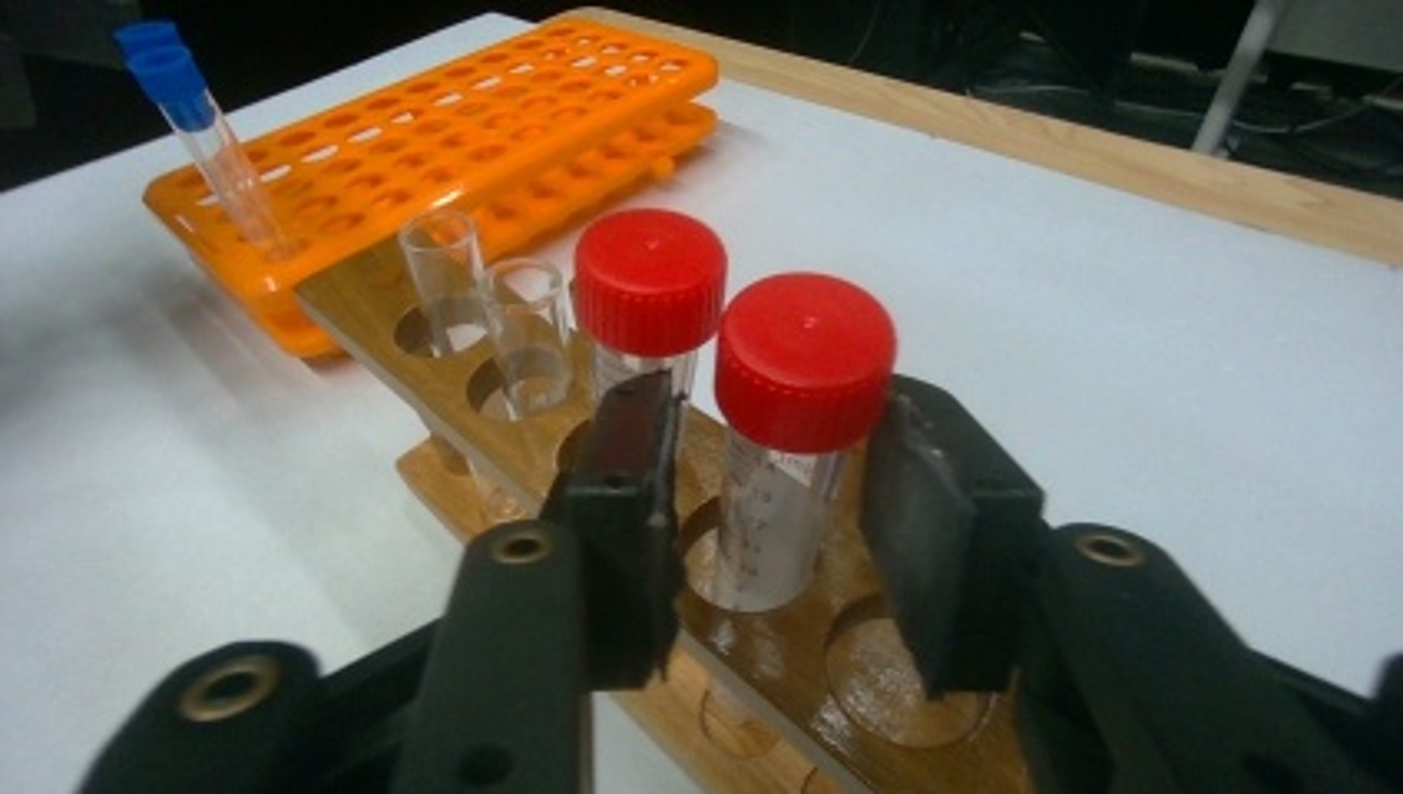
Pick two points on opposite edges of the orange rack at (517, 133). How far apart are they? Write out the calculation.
Physical size ≈ 23.5 cm
Edges: (214, 277), (716, 78)
Size in the image = √((716 − 214)² + (277 − 78)²) = 540 px
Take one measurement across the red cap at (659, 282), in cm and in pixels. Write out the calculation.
Physical size ≈ 1.9 cm
Edges: (578, 276), (723, 288)
Size in the image = √((723 − 578)² + (288 − 276)²) = 145 px
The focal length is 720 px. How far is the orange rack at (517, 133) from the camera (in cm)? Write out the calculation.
Depth = focal length × physical size ÷ size in the image = 720 × 23.5 ÷ 540 = 31.3 cm
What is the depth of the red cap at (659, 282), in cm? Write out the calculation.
Depth = focal length × physical size ÷ size in the image = 720 × 1.9 ÷ 145 = 9.4 cm
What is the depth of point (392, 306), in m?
0.168
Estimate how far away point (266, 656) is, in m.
0.058
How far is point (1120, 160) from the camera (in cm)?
39.1
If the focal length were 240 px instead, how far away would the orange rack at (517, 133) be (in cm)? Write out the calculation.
Depth = focal length × physical size ÷ size in the image = 240 × 23.5 ÷ 540 = 10.4 cm
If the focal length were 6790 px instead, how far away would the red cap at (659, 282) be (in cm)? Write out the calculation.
Depth = focal length × physical size ÷ size in the image = 6790 × 1.9 ÷ 145 = 89.0 cm
